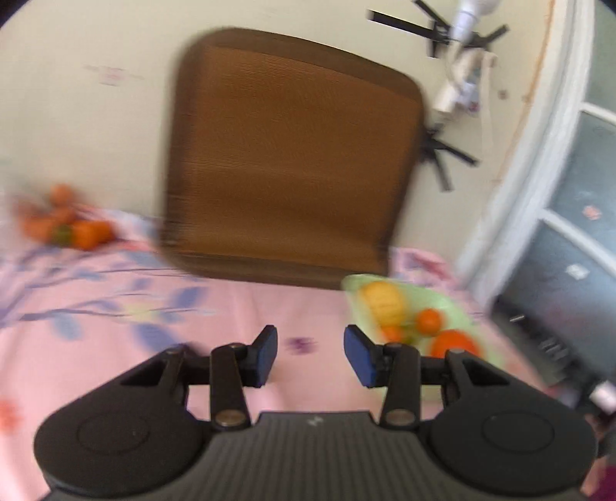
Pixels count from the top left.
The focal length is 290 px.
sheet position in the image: (116, 339)
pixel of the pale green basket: (454, 305)
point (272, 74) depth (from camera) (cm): 30
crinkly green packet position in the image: No crinkly green packet in this image
